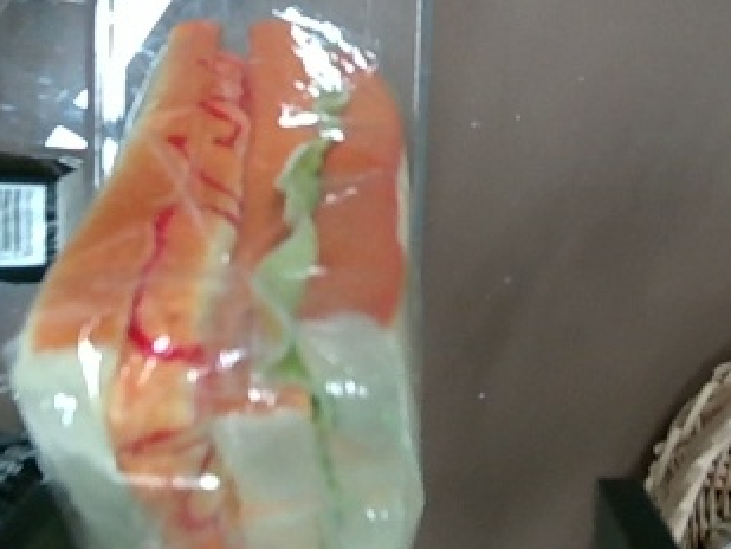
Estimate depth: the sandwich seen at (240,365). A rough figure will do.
The sandwich seen at (240,365) sits about 11 centimeters away.
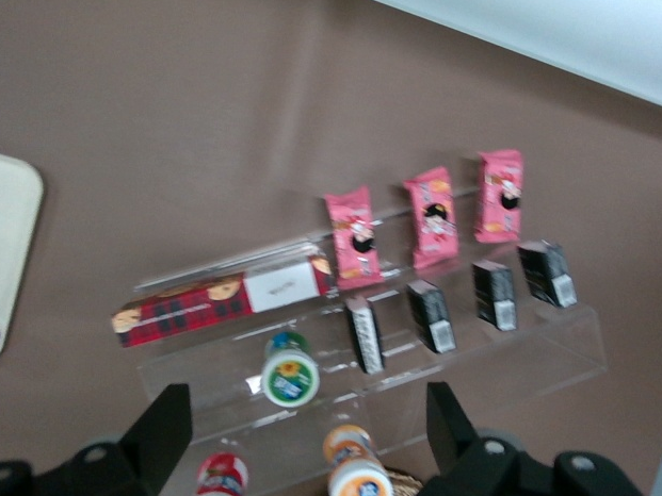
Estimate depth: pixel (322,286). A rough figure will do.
Pixel (322,286) sits about 46 centimeters away.
